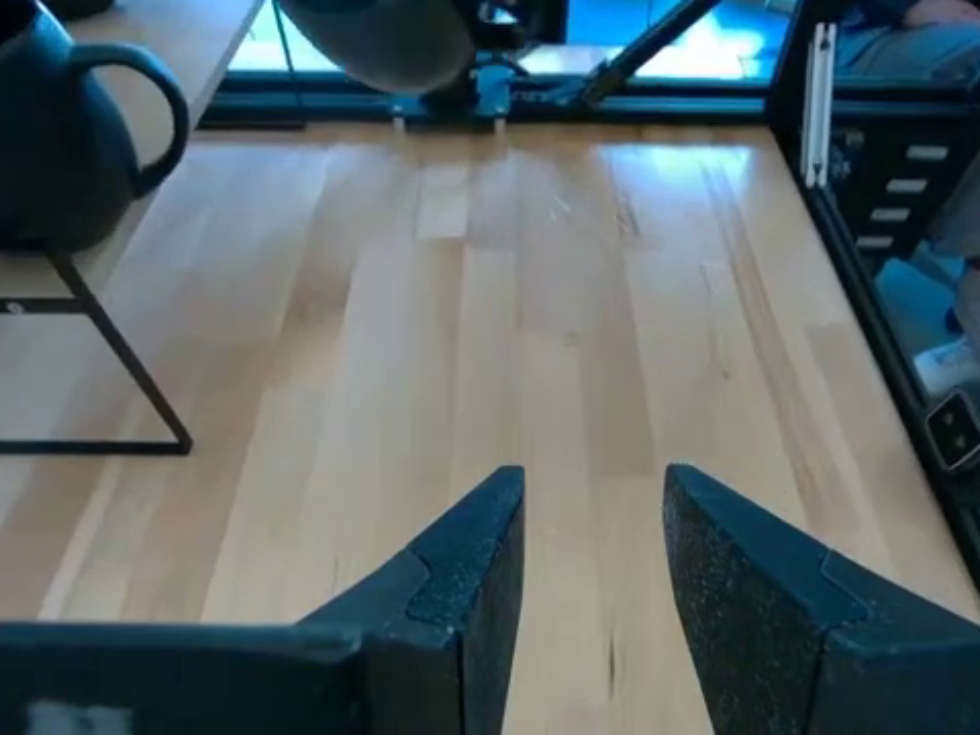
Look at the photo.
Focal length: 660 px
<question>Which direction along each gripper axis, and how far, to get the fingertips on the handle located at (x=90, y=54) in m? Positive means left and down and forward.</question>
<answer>[0.223, -0.093, 0.251]</answer>
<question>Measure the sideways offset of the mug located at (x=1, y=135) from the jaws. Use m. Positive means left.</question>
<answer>0.249</answer>
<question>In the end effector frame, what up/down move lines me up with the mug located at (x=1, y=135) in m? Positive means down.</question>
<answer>-0.056</answer>
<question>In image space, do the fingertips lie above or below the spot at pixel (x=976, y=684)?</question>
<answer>above</answer>
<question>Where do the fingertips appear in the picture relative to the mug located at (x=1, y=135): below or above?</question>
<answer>below</answer>
